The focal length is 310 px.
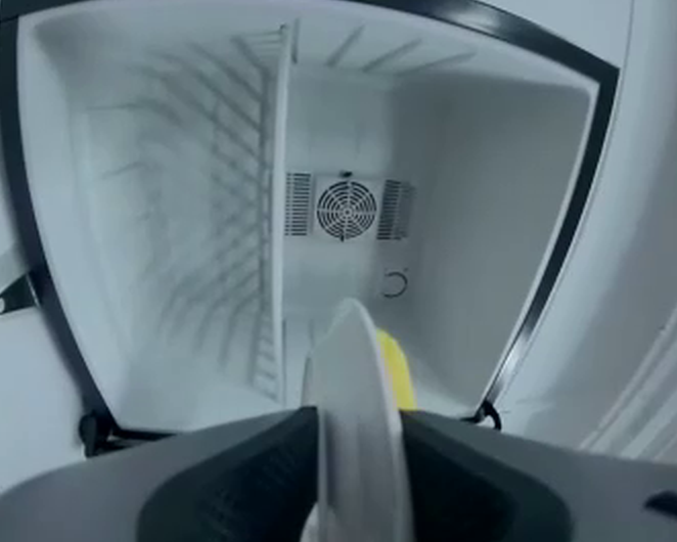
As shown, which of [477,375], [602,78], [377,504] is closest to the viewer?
[377,504]

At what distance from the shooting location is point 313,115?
346mm

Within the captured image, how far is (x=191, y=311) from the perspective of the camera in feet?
1.438

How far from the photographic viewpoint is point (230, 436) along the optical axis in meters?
0.078

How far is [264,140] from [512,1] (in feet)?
1.947

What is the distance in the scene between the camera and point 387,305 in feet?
1.618

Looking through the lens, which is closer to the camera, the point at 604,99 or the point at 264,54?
the point at 604,99

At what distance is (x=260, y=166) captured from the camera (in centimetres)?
36.6

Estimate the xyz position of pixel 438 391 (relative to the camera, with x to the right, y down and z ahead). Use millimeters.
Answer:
(123, 152, 360)

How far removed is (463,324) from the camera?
358 millimetres

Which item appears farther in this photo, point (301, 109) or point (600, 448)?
point (600, 448)

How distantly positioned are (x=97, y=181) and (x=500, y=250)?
39.2cm

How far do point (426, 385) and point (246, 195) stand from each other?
33.3cm

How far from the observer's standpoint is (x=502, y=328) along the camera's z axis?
0.958 ft

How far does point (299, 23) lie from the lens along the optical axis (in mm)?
162

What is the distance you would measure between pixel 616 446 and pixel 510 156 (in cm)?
196.1

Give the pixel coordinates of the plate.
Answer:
(356,514)

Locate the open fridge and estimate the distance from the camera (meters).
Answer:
(156, 209), 0.357 meters

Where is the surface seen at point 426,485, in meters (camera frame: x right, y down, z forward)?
(0.024, 0.062, 0.076)
